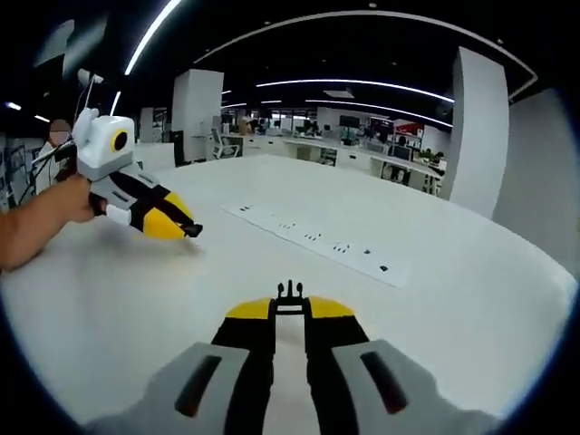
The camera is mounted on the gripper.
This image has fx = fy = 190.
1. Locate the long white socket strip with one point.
[317, 240]
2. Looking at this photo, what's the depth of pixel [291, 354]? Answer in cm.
10.4
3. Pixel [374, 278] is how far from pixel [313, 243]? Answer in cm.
9.0
